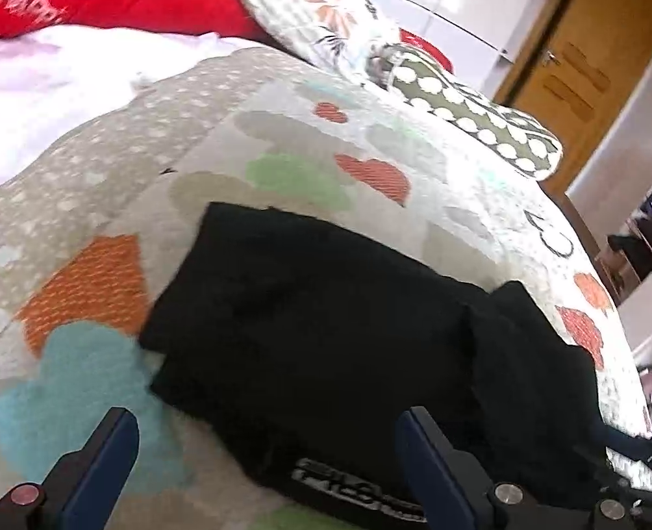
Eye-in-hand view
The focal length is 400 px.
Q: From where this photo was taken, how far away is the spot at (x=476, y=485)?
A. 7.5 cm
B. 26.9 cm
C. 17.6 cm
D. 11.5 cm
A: A. 7.5 cm
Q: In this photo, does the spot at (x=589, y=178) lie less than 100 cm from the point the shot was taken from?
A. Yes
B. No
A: B. No
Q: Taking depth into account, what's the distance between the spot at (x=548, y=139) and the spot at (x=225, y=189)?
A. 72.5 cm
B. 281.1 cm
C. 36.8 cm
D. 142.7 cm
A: A. 72.5 cm
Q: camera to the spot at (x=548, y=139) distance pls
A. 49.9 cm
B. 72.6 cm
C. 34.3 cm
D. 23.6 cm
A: B. 72.6 cm
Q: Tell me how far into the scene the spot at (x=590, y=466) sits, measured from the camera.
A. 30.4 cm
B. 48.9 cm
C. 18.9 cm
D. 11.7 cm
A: C. 18.9 cm
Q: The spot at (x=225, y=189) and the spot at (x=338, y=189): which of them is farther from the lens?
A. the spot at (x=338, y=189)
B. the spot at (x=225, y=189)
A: A. the spot at (x=338, y=189)
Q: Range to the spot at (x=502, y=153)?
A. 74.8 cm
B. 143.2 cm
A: A. 74.8 cm
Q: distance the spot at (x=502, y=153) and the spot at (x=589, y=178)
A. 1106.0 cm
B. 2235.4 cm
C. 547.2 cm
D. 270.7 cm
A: D. 270.7 cm
